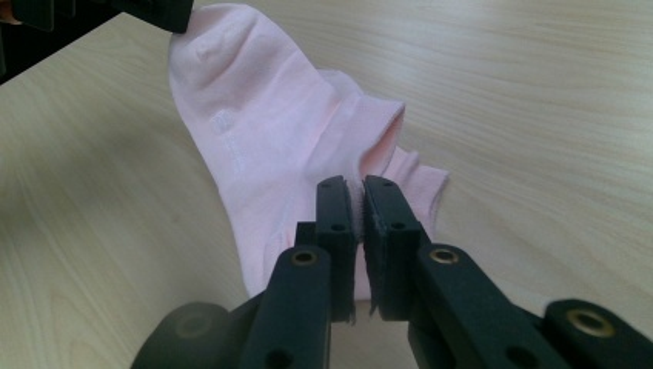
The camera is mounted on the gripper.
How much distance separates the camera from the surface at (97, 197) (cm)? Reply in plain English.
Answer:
The surface at (97, 197) appears at a camera distance of 24.7 cm.
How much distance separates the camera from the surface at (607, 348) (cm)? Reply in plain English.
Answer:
The surface at (607, 348) appears at a camera distance of 4.9 cm.
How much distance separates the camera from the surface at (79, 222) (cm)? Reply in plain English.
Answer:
The surface at (79, 222) appears at a camera distance of 23.6 cm.
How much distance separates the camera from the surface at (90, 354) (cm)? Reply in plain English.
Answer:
The surface at (90, 354) appears at a camera distance of 17.3 cm.
